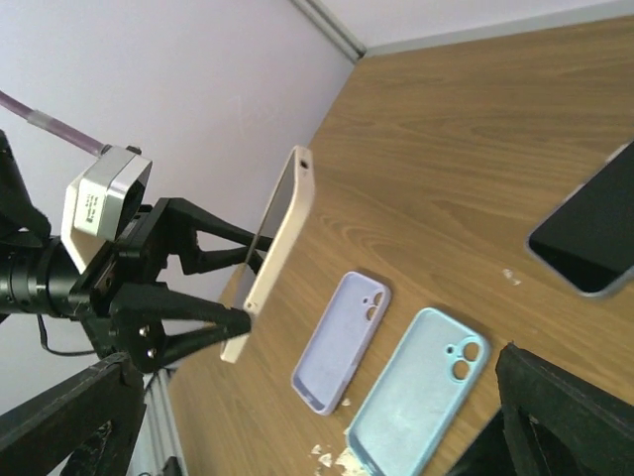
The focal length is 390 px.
What's the biggest dimension of the case at (338, 344) in inches? Leave out the unit. 6.0
How far is the phone at (584, 242) to the case at (338, 344) in inches? Leave out the unit. 10.0
